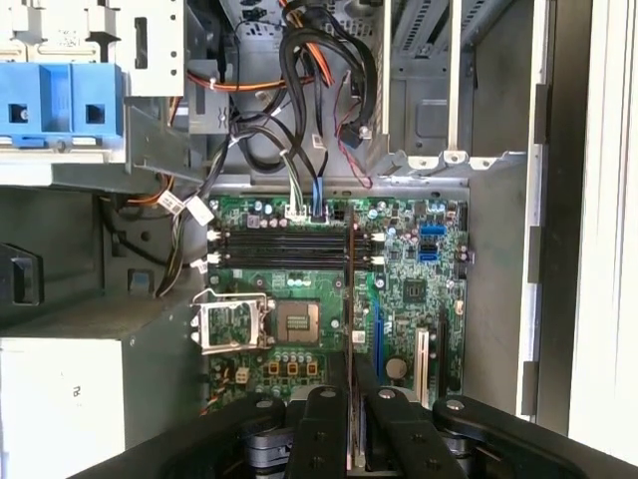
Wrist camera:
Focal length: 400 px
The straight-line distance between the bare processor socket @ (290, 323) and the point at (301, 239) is three inches.
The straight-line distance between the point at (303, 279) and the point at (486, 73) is nine inches.
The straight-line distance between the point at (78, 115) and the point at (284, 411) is eight inches.
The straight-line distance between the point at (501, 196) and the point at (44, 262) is fourteen inches.
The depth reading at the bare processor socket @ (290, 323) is fifteen inches.
